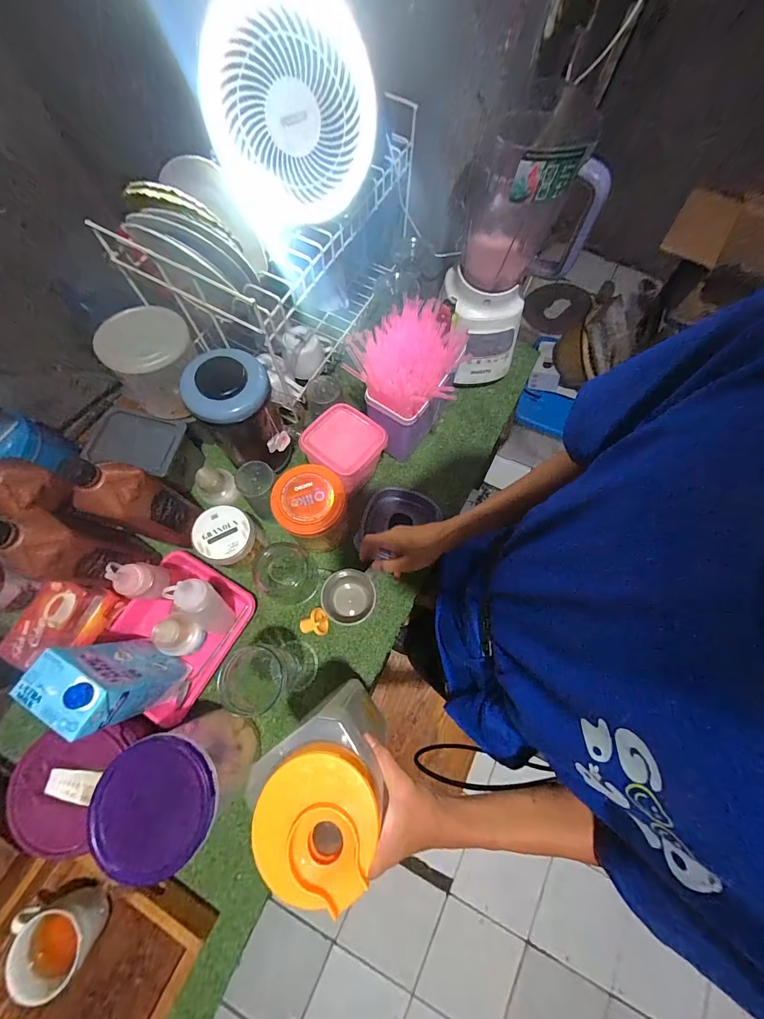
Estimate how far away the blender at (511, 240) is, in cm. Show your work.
Edges: (572, 84), (457, 385)
Real size ≈ 53.3 cm
Size in pixels = √((572 - 457)² + (385 - 84)²) = 322 px
Focal length ≈ 360 px
Distance = focal length × real size / size in pixels = 360 × 53.3 / 322 = 59.6 cm
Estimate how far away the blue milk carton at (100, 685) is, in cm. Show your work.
Edges: (32, 715), (176, 657)
Real size ≈ 21.0 cm
Size in pixels = √((176 - 32)² + (715 - 657)²) = 155 px
Distance = focal length × real size / size in pixels = 360 × 21.0 / 155 = 48.8 cm
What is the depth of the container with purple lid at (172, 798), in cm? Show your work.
Edges: (223, 709), (107, 878)
Real size ≈ 26.7 cm
Size in pixels = √((223 - 107)² + (878 - 709)²) = 205 px
Distance = focal length × real size / size in pixels = 360 × 26.7 / 205 = 46.9 cm
